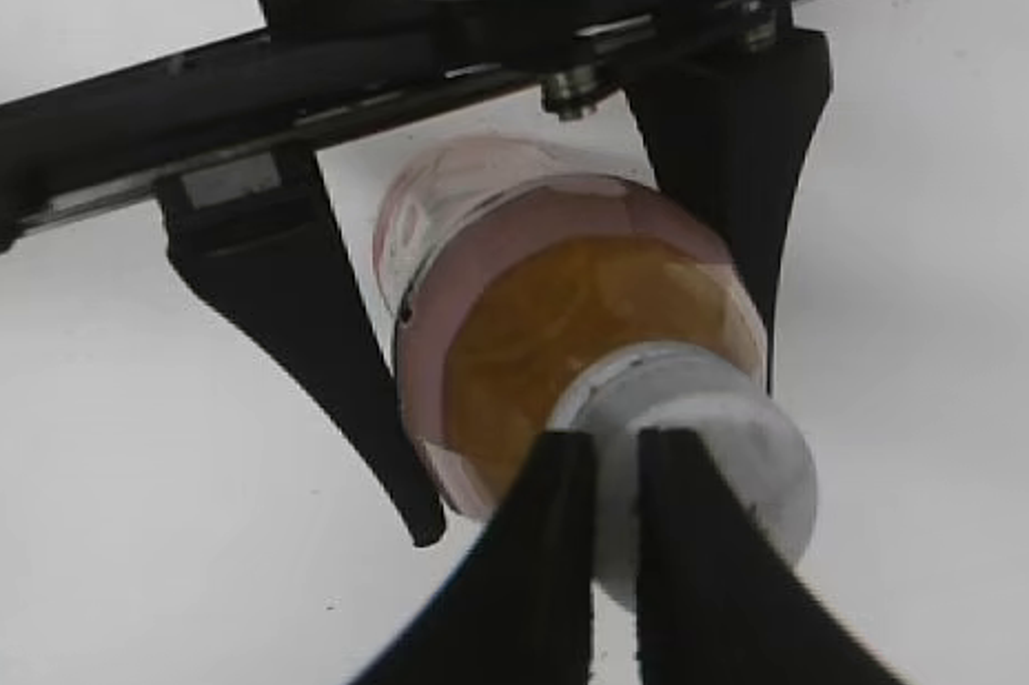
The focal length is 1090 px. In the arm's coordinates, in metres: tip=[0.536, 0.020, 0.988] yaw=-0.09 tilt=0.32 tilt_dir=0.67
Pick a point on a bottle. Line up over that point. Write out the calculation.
Bottle: at (562, 318)
Where the gripper would land: (442, 233)
Error right in the image ≈ 0.000 m
Error up in the image ≈ 0.016 m, ignoring height (the point only appears below the landing spot because of the viewpoint)
Image right, in the arm's axes = (cos(yaw), sin(yaw)) = (cos(-0.09), sin(-0.09)) = (0.996, -0.090)
Image up, in the arm's axes = (-sin(yaw), cos(yaw)) = (0.090, 0.996)
Move = error right · image right + error up · image up = 0.000 · (0.996, -0.090) + 0.016 · (0.090, 0.996) = (0.001, 0.016) m
Target = tip + move = (0.536, 0.020) + (0.001, 0.016) = (0.537, 0.036) m
Length of the move = √(0.001² + 0.016²) = 0.016 m
Lined up already (within 0.02 m)? 0.016 < 0.02, so yes
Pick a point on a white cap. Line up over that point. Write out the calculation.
White cap: at (757, 453)
Where the gripper would land: (442, 233)
Error right in the image ≈ 0.013 m
Error up in the image ≈ 0.008 m, ignoring height (the point only appears below the landing spot because of the viewpoint)
Image right, in the arm's axes = (cos(yaw), sin(yaw)) = (cos(-0.09), sin(-0.09)) = (0.996, -0.090)
Image up, in the arm's axes = (-sin(yaw), cos(yaw)) = (0.090, 0.996)
Move = error right · image right + error up · image up = 0.013 · (0.996, -0.090) + 0.008 · (0.090, 0.996) = (0.014, 0.007) m
Target = tip + move = (0.536, 0.020) + (0.014, 0.007) = (0.550, 0.027) m
Length of the move = √(0.014² + 0.007²) = 0.016 m
Lined up already (within 0.02 m)? 0.016 < 0.02, so yes
